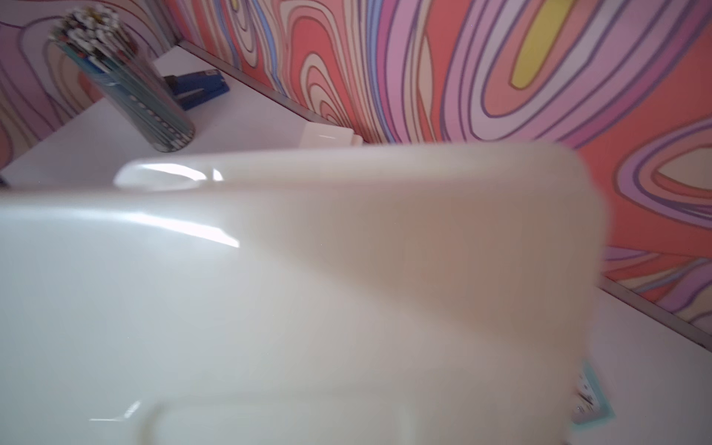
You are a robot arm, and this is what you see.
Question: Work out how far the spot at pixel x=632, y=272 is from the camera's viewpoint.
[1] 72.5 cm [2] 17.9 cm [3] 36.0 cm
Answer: [3]

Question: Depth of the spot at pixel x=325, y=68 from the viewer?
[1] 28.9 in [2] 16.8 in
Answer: [2]

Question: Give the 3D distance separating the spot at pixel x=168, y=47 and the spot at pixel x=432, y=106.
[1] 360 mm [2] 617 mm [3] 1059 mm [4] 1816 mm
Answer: [2]

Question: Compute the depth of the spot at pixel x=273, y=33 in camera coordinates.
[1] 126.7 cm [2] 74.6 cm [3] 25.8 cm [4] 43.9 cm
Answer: [4]

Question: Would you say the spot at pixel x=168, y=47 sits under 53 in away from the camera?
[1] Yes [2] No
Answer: [1]

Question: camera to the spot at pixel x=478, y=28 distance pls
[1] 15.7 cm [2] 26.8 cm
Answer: [2]

